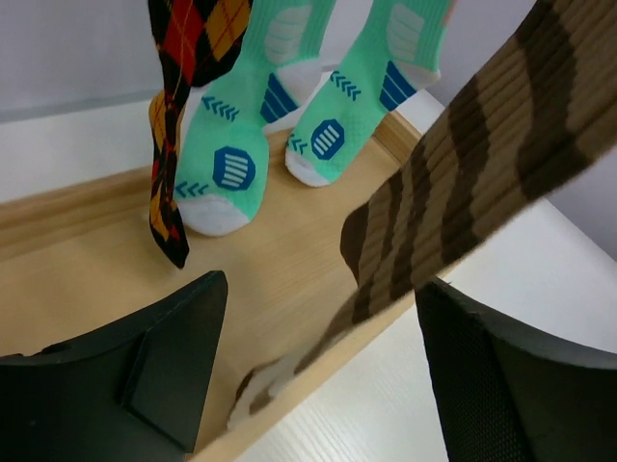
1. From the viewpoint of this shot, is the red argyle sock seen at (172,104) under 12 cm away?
Nope.
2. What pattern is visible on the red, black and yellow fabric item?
It bears an argyle pattern of diamonds crossed by thin yellow lines.
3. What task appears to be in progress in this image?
The gripper appears to be handling or sorting socks.
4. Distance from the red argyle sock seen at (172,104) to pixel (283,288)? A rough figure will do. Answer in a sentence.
From pixel (283,288) to the red argyle sock seen at (172,104) it is 20 cm.
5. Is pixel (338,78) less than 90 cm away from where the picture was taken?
Yep.
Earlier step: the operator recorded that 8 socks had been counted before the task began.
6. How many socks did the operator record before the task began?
The operator recorded 8 socks.
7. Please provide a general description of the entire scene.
Several patterned socks or sock-like fabric items are seen above and around a light brown, wood-coloured surface with a raised edge. They include mint green pieces with navy markings, a red, black and yellow argyle piece, and a brown piece with dark stripes that is close to the camera. Two dark gripper fingers extend into the lower part of the view, and a pale surface lies beyond the wood-coloured one.
